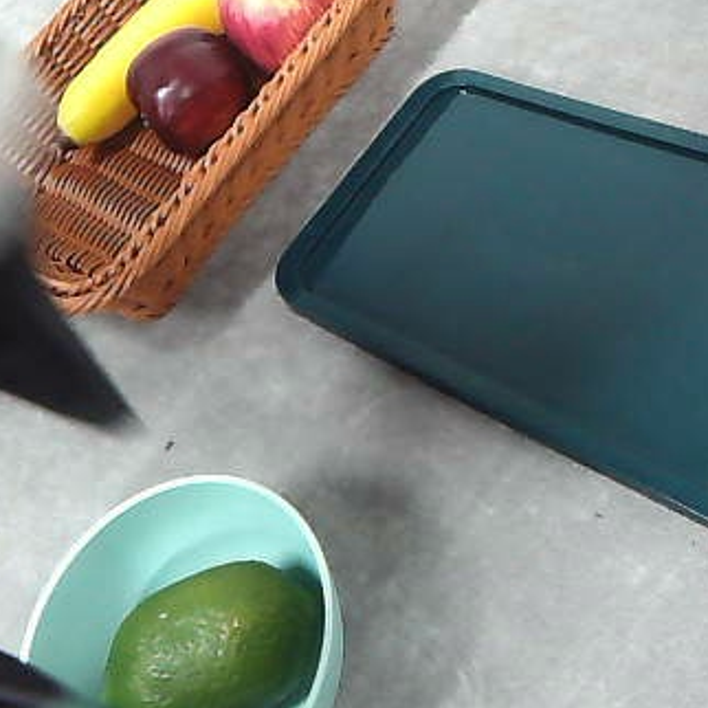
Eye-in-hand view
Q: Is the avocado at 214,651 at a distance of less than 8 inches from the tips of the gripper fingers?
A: No.
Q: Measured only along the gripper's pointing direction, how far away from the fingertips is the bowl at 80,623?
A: Approx. 7.8 inches.
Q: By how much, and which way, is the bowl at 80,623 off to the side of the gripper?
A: 4.1 inches to the left.
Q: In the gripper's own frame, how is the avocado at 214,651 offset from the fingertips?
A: 1.9 inches to the left, then 7.0 inches down, then 6.7 inches forward.
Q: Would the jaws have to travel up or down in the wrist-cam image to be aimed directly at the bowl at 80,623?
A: Down.
